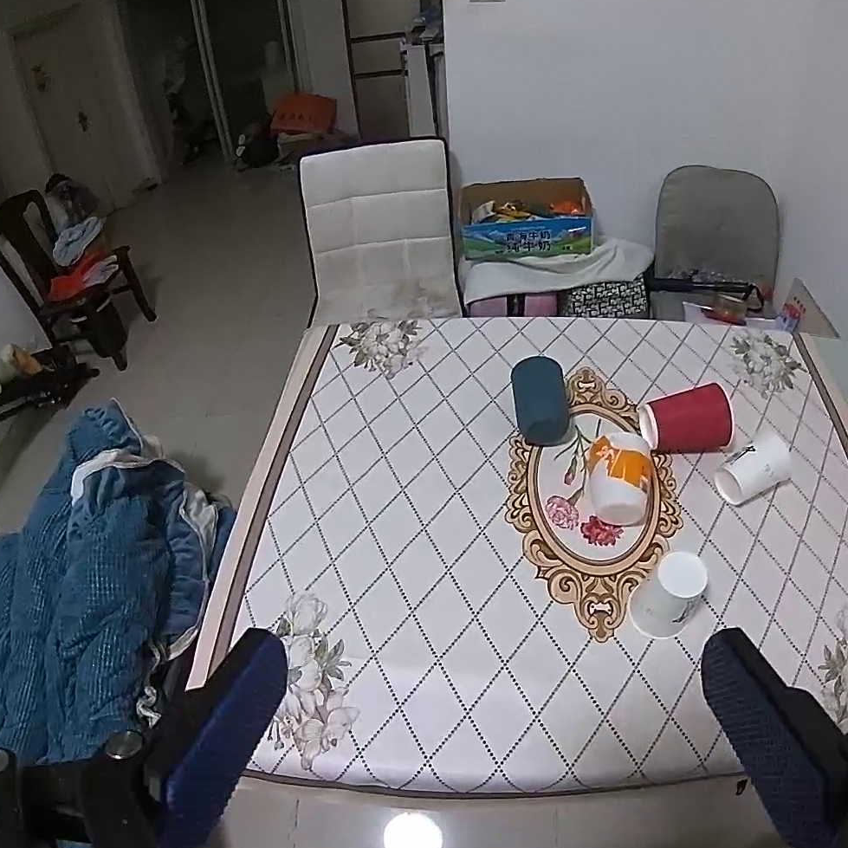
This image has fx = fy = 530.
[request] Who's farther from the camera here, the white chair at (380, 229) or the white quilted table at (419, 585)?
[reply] the white chair
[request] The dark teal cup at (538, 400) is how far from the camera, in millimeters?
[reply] ~669 mm
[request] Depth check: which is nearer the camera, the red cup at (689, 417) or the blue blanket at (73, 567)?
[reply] the red cup
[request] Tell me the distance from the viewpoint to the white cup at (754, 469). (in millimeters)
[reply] ~600 mm
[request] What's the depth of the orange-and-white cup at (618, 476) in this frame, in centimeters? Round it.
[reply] ~58 cm
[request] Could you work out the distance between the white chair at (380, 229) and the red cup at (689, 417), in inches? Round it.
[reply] ~42 in
